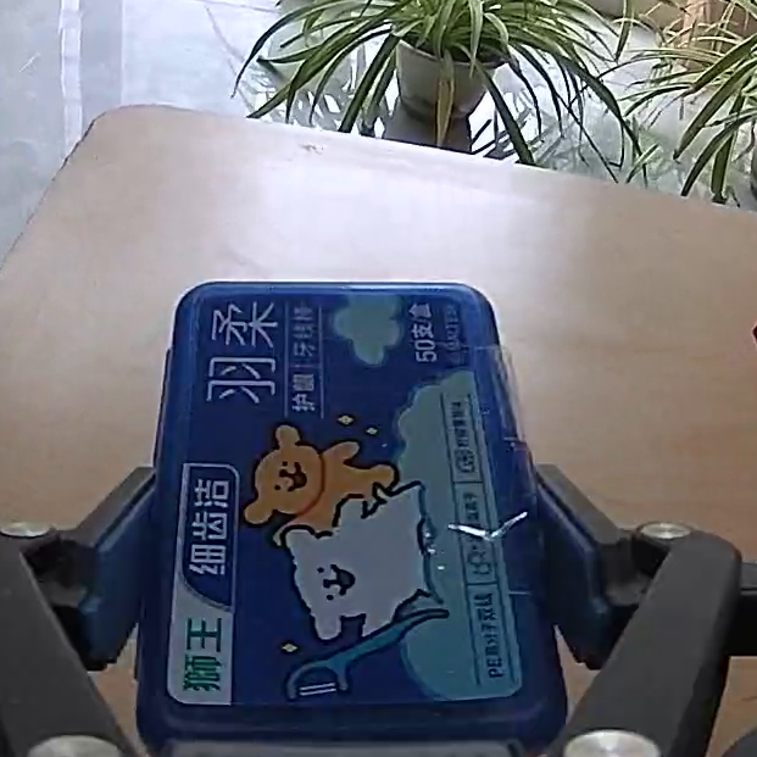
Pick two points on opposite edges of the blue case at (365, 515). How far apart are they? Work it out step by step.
Physical size ≈ 5.5 cm
Endpoints: (152, 514), (536, 517)
Size in pixels = sqrt((536 - 152)^2 + (517 - 514)^2) = 384 px
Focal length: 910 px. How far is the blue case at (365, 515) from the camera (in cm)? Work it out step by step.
Depth = focal length * physical size / size in pixels = 910 * 5.5 / 384 = 13.0 cm
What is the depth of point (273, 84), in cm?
121.6
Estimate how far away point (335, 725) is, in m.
0.106
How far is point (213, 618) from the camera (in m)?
0.116
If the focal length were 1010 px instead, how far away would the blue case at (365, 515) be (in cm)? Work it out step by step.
Depth = focal length * physical size / size in pixels = 1010 * 5.5 / 384 = 14.5 cm
